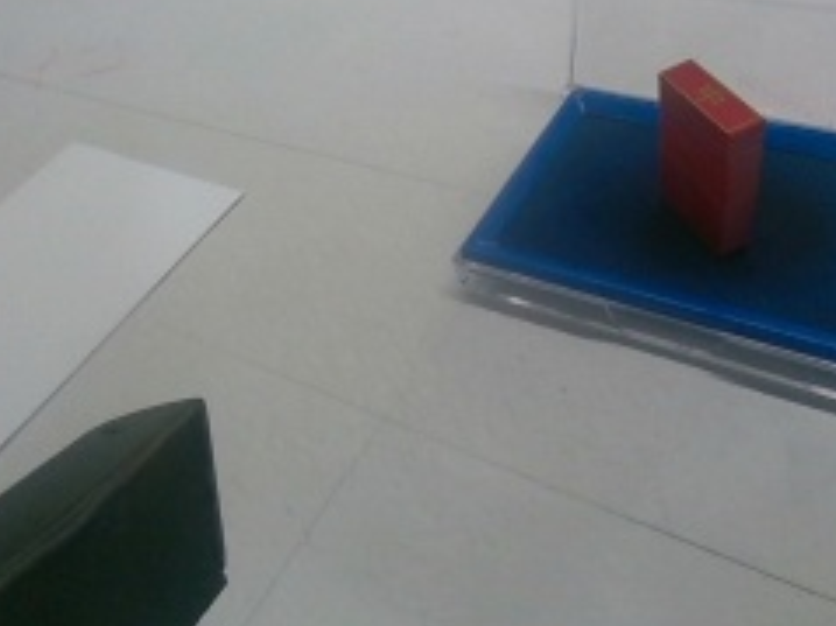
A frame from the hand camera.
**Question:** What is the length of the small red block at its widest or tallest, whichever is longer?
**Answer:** 4.5 centimeters

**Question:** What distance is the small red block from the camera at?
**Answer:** 19.0 centimeters

